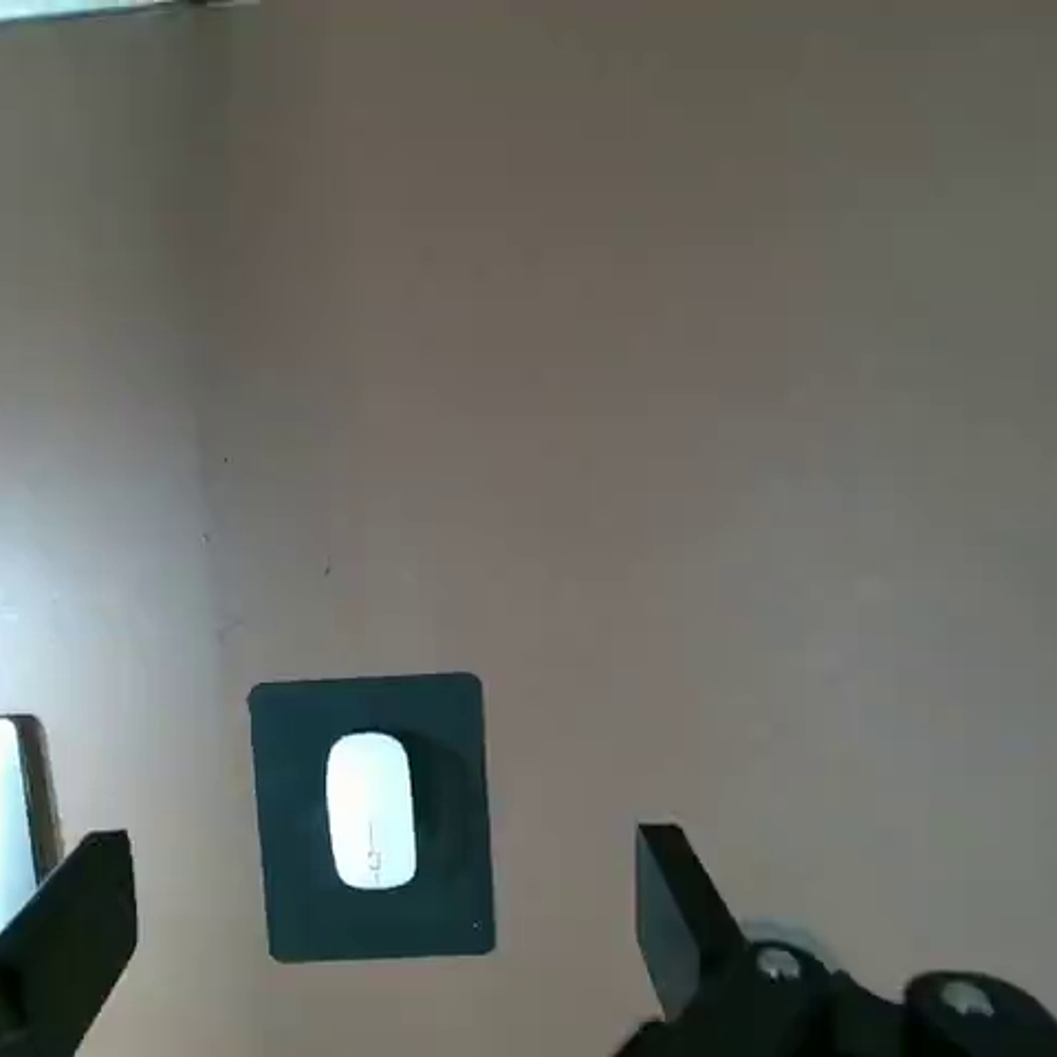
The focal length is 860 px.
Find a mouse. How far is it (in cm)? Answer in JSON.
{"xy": [373, 813], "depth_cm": 58.0}
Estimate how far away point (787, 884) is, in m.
0.601
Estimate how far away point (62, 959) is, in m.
0.112
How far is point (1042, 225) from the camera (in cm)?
55.6
